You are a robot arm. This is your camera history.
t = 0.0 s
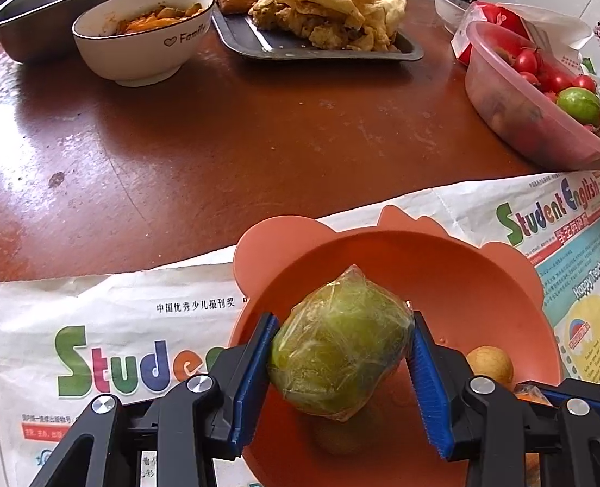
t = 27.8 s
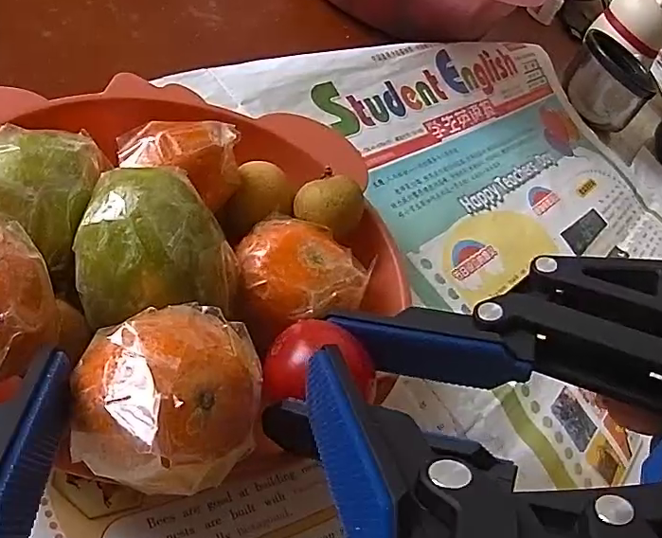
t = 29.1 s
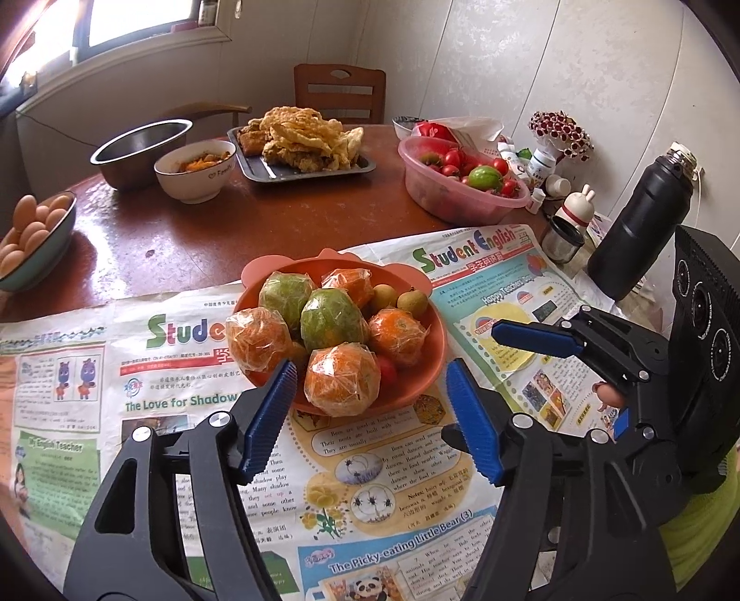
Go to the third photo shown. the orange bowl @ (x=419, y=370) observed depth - 20.0 cm
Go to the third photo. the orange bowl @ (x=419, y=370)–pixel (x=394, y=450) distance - 6.1 cm
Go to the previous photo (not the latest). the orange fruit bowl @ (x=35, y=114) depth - 16.9 cm
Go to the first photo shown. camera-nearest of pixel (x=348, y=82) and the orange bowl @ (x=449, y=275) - The orange bowl @ (x=449, y=275)
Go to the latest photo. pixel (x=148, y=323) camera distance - 18.2 cm
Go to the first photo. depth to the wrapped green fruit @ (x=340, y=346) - 8.9 cm
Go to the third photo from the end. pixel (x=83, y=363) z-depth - 11.5 cm
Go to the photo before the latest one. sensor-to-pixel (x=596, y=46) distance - 37.4 cm
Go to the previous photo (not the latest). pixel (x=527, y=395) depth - 23.0 cm
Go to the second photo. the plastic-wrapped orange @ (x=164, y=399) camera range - 10.8 cm
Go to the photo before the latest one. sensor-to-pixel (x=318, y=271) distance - 17.1 cm
